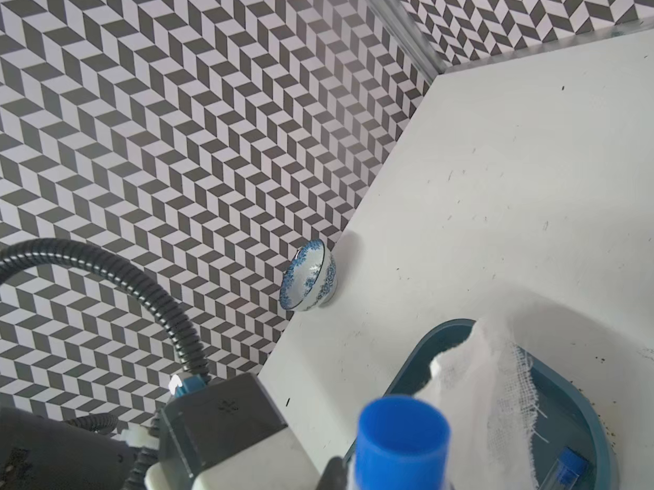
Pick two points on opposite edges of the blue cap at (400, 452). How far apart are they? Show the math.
Physical size ≈ 1.6 cm
Edge pixels: (356, 448), (446, 458)
Size in the image = √((446 - 356)² + (458 - 448)²) = 91 px
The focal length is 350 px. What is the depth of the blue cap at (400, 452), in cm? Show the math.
Distance = focal length · physical size / size in the image = 350 · 1.6 / 91 = 6.2 cm
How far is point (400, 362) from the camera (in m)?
0.395
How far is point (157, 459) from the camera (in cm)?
12.7
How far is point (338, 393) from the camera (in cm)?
44.6
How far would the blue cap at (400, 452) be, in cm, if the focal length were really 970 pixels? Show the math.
Distance = focal length · physical size / size in the image = 970 · 1.6 / 91 = 17.1 cm
